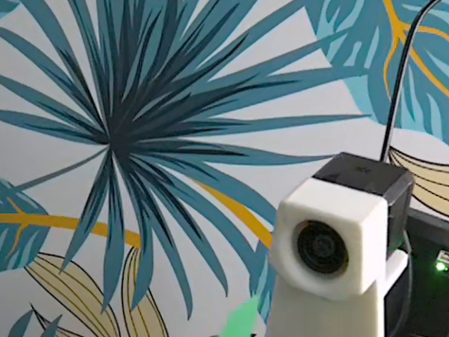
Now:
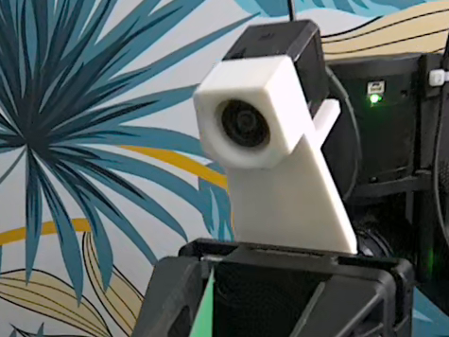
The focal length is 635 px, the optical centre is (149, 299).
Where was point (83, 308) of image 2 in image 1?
[105, 316]
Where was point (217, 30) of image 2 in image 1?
[324, 115]
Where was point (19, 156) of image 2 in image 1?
[98, 153]
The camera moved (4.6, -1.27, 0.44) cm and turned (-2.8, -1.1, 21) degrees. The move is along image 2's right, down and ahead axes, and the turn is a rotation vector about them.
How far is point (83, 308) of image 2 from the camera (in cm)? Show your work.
In image 1: (105, 316)
Lens distortion: small
Without the rotation = (105, 316) rotated by (2.8, 1.1, -21) degrees = (120, 298)
Parallax in x = 120 - 83 = 37 px
Pixels from centre = 120 - 149 = -29 px
Depth = (focal length * move right - pixels from centre * move ahead) / parallax = (635 * 4.6 - (-29) * 0.44) / 37 = (2921 - (-12.76)) / 37 = 2933.76 / 37 = 79.3 cm
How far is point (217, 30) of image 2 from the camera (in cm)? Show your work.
In image 1: (324, 115)
Lens distortion: small, but non-square pixels can throw off triangulation
Depth by eye: about 65.9 cm
